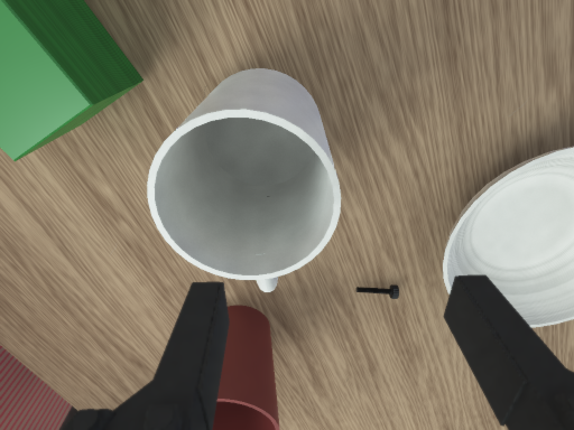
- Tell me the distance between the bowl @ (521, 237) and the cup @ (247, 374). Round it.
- 0.24 metres.
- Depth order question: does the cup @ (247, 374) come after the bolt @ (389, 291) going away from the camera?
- No.
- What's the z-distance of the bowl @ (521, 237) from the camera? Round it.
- 0.28 metres.
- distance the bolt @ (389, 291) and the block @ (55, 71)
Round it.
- 0.28 metres.
